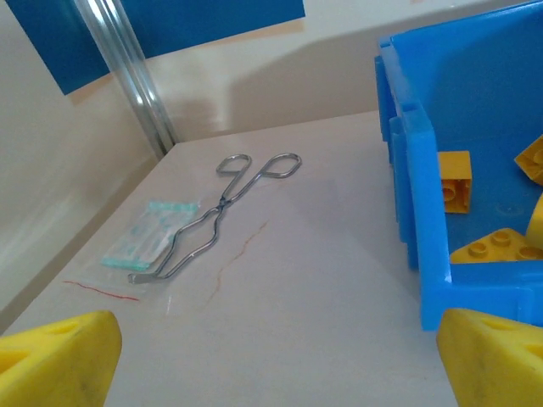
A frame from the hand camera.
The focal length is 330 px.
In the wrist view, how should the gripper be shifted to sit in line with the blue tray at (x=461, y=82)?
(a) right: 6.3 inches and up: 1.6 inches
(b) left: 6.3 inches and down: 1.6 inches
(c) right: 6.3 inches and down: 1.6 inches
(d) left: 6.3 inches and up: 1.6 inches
(a) right: 6.3 inches and up: 1.6 inches
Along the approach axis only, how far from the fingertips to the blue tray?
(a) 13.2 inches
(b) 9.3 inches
(b) 9.3 inches
